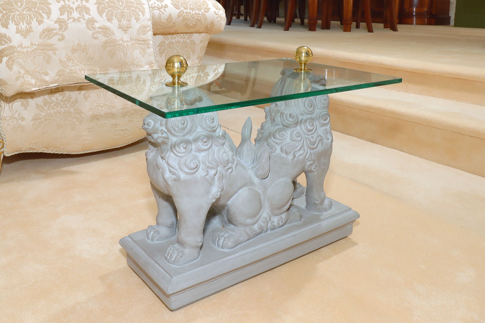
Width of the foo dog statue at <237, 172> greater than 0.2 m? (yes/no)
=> yes
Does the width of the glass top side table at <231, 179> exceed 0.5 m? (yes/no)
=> yes
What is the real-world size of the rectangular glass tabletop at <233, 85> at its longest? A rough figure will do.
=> 0.7 m
